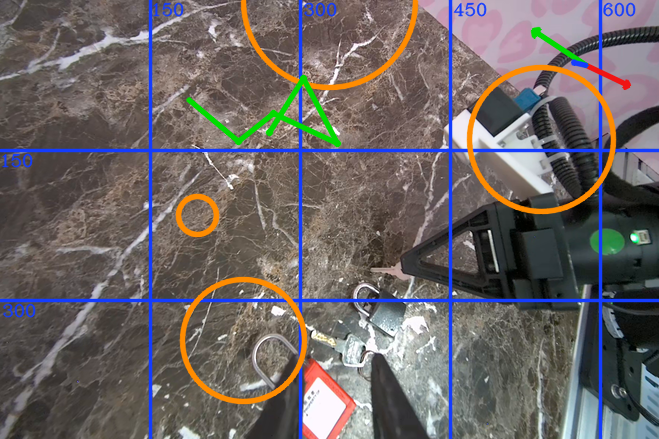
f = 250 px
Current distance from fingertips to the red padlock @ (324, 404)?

0.119 meters

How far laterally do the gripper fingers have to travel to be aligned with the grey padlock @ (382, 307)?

Right by 0.044 meters

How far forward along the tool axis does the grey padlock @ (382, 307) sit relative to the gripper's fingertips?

0.111 meters

